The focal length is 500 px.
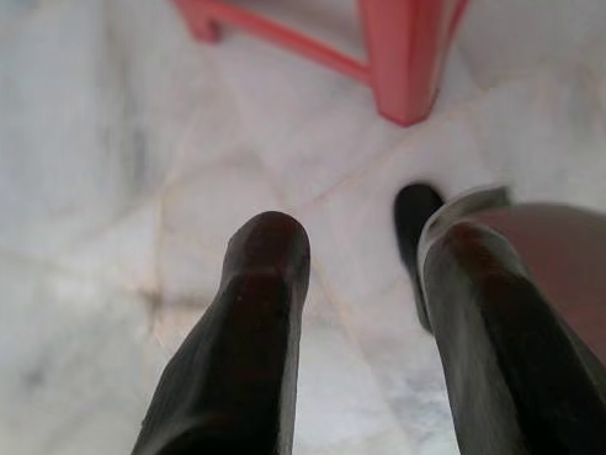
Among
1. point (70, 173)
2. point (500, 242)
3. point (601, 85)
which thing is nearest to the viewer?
point (500, 242)

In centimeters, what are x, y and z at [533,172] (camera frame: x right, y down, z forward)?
(28.6, -6.9, 60.3)

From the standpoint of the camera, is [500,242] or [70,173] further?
[70,173]

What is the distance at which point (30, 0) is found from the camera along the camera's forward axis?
2.263ft

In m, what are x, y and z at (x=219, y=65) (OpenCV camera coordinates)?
(-0.107, -0.208, 0.650)

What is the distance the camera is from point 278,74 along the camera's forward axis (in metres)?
0.638

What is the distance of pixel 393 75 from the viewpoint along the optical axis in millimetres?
448

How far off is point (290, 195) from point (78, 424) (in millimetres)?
449

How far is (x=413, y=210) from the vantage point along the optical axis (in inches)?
24.09

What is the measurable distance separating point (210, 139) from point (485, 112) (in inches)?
13.88

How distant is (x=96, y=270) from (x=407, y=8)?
1.830 ft

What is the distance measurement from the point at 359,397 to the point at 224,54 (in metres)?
0.479

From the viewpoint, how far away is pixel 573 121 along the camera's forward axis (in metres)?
0.592

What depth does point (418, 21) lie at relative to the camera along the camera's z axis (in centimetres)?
34.4

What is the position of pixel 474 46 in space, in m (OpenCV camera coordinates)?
(0.211, -0.223, 0.601)

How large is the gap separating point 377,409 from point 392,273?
0.183 metres

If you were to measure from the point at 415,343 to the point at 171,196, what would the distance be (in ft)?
1.226

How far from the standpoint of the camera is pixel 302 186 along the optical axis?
0.647 m

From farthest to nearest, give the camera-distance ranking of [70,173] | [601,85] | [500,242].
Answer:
[70,173], [601,85], [500,242]

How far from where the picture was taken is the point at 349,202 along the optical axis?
63.9 centimetres

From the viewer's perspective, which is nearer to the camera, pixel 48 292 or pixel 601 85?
pixel 601 85

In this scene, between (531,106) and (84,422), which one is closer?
(531,106)

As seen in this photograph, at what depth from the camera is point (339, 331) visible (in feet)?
2.144
